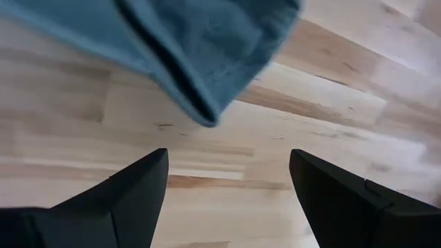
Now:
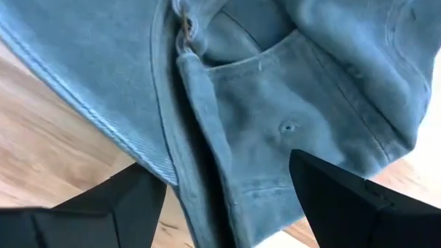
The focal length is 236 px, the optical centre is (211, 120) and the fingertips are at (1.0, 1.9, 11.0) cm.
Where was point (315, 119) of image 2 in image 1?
[231, 13]
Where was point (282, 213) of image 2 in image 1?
[233, 86]
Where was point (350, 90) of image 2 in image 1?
out of view
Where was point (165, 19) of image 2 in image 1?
out of view
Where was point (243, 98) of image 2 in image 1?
[178, 11]
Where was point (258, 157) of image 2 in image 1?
[203, 53]
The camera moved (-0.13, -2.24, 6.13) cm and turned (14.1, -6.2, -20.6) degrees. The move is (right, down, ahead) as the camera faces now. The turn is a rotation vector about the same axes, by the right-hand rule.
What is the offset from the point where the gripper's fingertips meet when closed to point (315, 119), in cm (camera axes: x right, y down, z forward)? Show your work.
In image 1: (231, 13)
Lens distortion: small
With the camera's turn undone = (231, 13) rotated by (-14.1, 6.2, 20.6) degrees = (279, 92)
Parallax in x = 279 - 315 = -36 px
Pixels from centre = 279 - 211 = 68 px
Depth = (focal length × move right - pixels from centre × move ahead) / parallax = (236 × (-0.13) - 68 × 6.13) / (-36) = (-30.68 - 416.84) / (-36) = -447.52 / (-36) = 12.4 cm
Right of the camera = (x - centre x) × depth / focal length = (315 - 211) × 12.4 / 236 = 5.5 cm
Down from the camera = (y - centre y) × depth / focal length = (119 - 120) × 12.4 / 236 = -0.1 cm
Offset = (right, down, depth) - fingertips = (5.5, -0.1, 12.4) - (1.0, 1.9, 11.0) = (4.5, -2.0, 1.4) cm
Is that point where the fingertips would close? no
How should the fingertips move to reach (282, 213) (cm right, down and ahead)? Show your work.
In image 1: (233, 86)
Lens distortion: small
With the camera's turn undone = (233, 86) rotated by (-14.1, 6.2, 20.6) degrees = (259, 158)
Parallax in y = 158 - 213 = -55 px
Pixels from centre = 158 - 120 = 38 px
Depth = (focal length × move down - pixels from centre × move ahead) / parallax = (236 × (-2.24) - 38 × 6.13) / (-55) = (-528.64 - 232.94) / (-55) = -761.58 / (-55) = 13.8 cm
Right of the camera = (x - centre x) × depth / focal length = (282 - 211) × 13.8 / 236 = 4.2 cm
Down from the camera = (y - centre y) × depth / focal length = (213 - 120) × 13.8 / 236 = 5.4 cm
Offset = (right, down, depth) - fingertips = (4.2, 5.4, 13.8) - (1.0, 1.9, 11.0) = (3.2, 3.5, 2.8) cm
Is that point where the fingertips would close? no
